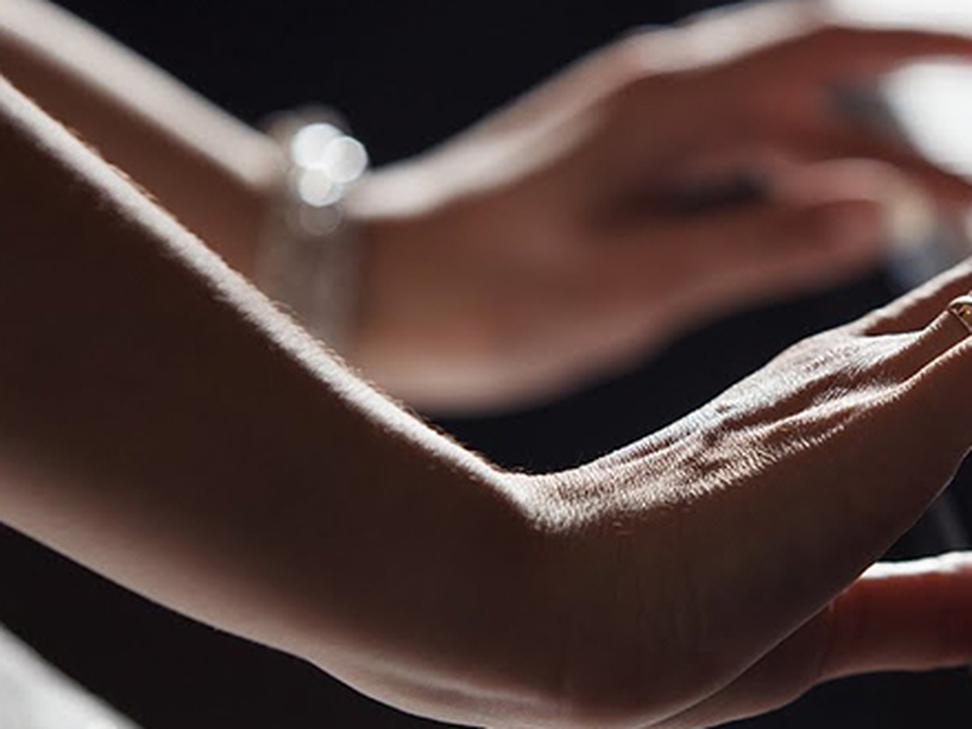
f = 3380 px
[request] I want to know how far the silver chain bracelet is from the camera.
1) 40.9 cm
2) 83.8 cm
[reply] 2
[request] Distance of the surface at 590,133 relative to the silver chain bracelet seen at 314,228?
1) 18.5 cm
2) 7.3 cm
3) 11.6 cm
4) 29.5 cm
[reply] 2
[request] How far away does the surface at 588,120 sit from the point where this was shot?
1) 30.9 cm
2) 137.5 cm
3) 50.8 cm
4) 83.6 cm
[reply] 4
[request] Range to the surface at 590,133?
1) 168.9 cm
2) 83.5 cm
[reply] 2
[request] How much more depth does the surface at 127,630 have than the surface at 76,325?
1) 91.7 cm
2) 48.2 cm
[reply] 2
